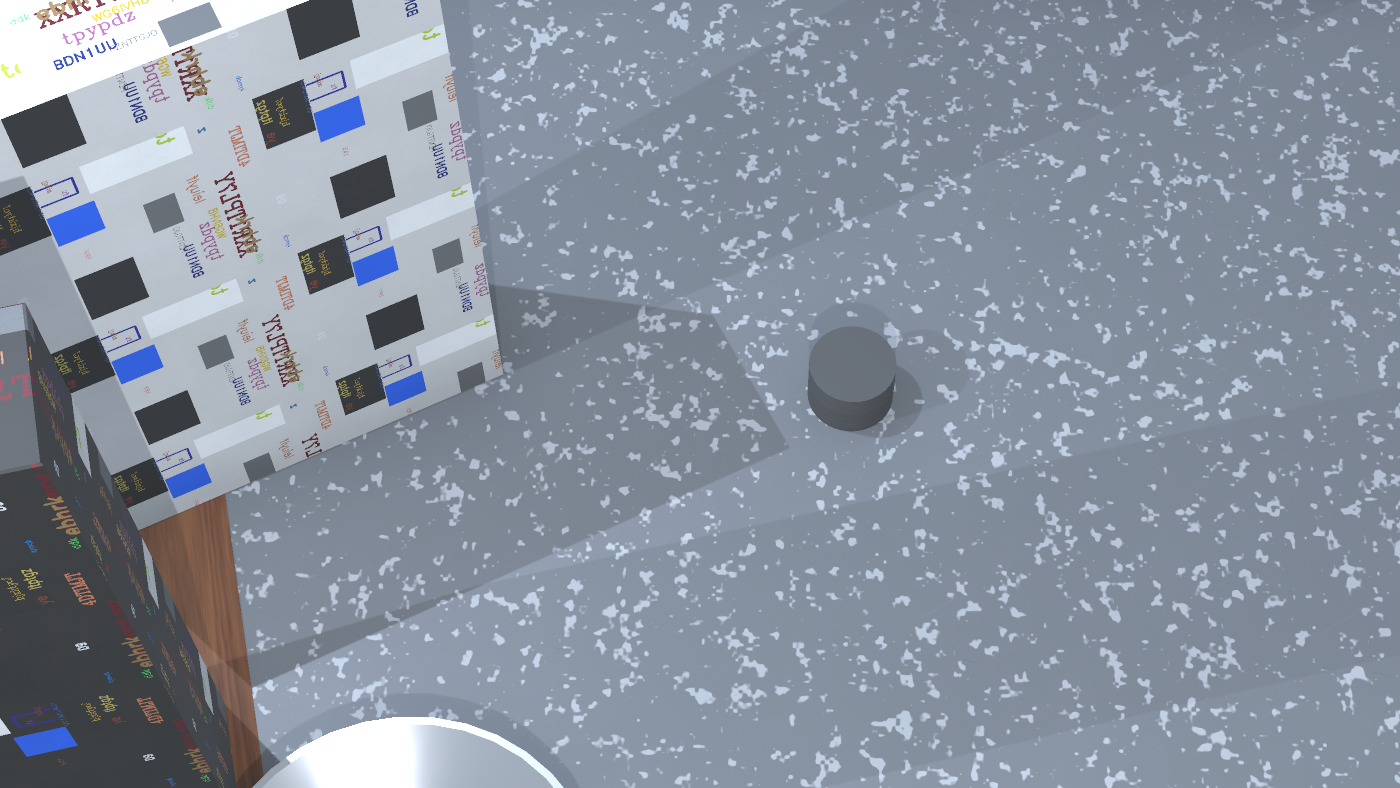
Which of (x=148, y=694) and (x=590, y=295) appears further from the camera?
(x=590, y=295)

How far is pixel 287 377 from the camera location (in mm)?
964

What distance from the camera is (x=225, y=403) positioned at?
3.144 feet

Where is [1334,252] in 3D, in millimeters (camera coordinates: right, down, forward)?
(282, -63, 1068)

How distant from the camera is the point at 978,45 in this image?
112.5cm

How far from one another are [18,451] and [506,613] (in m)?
0.343

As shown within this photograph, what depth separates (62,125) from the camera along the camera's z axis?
0.779 metres

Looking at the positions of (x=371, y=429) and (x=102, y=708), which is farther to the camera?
(x=371, y=429)

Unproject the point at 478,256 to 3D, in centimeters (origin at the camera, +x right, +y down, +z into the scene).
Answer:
(-8.8, -5.5, 95.6)

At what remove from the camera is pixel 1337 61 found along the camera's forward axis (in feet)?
3.670

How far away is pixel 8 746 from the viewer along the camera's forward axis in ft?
2.708

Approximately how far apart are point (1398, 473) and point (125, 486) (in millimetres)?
529

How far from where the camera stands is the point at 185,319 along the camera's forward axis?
899 millimetres

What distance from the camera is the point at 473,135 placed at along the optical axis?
1.104m

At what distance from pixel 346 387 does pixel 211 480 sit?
0.070 metres

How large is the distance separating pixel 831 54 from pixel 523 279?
18.6 cm
